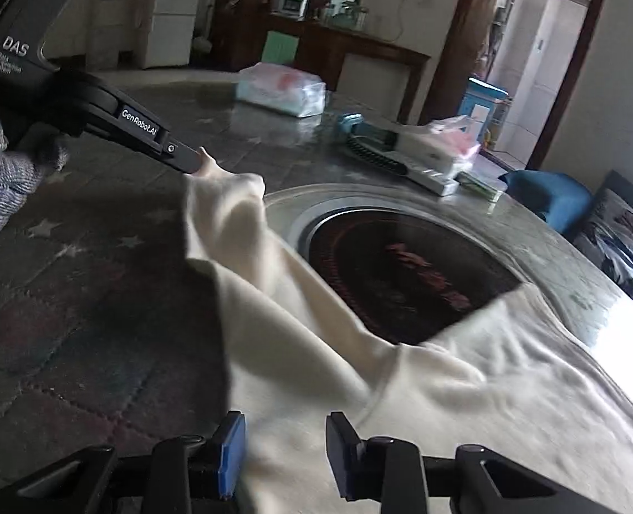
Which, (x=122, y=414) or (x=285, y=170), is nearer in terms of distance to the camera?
(x=122, y=414)

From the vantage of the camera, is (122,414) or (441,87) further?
(441,87)

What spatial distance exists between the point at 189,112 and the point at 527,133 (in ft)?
13.980

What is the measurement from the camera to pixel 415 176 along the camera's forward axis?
1.638 ft

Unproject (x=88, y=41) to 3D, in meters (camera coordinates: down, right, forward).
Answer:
(-2.352, -2.249, 3.374)

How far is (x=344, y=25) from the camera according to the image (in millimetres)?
2517

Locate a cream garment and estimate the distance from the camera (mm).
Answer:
(479, 392), 227 mm

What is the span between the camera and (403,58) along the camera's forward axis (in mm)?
2294

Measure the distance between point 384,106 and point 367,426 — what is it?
2.698m

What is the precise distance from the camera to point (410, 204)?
1.472 feet

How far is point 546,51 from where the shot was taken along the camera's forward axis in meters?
3.523

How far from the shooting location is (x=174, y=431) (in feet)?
0.542

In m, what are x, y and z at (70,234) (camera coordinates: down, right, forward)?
(-0.022, -0.176, 0.260)

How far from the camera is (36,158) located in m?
0.201

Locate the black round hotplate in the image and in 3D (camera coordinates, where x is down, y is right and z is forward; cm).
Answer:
(396,271), at (1.1, 6.5, 33.3)

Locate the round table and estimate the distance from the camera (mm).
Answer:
(74, 326), 196 mm

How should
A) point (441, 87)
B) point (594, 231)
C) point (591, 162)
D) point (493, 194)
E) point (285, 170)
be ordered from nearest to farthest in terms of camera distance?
point (285, 170)
point (493, 194)
point (594, 231)
point (591, 162)
point (441, 87)

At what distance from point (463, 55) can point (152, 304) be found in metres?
2.611

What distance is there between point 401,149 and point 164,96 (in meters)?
0.368

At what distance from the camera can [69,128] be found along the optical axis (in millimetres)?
200
